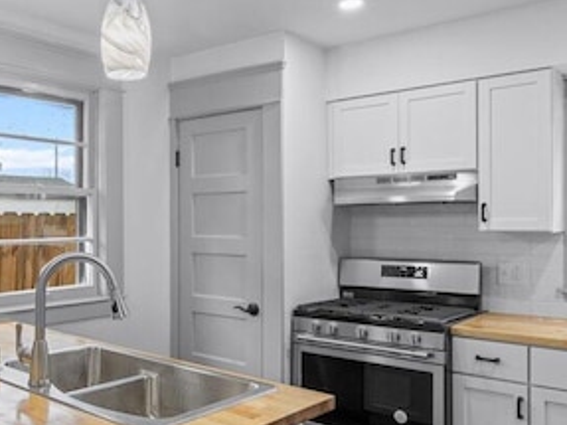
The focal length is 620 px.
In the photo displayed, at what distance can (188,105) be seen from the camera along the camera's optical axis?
12.5 feet

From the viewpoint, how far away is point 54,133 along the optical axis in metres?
3.23

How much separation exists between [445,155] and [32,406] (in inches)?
101

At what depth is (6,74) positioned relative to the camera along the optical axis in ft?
9.43

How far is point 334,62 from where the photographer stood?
152 inches

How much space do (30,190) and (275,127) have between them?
1.38 m

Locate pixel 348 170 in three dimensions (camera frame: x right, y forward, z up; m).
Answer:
(0.35, 3.77, 0.24)

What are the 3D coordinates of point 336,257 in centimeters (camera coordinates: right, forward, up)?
(30, 394, -28)

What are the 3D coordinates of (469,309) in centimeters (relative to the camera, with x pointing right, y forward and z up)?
(94, 354, -51)

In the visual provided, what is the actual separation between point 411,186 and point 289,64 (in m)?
0.94

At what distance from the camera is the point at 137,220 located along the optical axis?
3.61m

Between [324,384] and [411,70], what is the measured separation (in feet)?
5.83

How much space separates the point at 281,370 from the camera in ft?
11.4

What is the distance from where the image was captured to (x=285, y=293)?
3.45 meters

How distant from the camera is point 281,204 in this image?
11.3ft

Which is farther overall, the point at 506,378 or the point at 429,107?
the point at 429,107

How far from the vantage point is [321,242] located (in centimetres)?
377

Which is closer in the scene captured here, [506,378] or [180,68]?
[506,378]

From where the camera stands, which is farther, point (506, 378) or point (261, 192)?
point (261, 192)

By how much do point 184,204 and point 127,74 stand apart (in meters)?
2.33

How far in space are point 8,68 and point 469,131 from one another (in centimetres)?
236
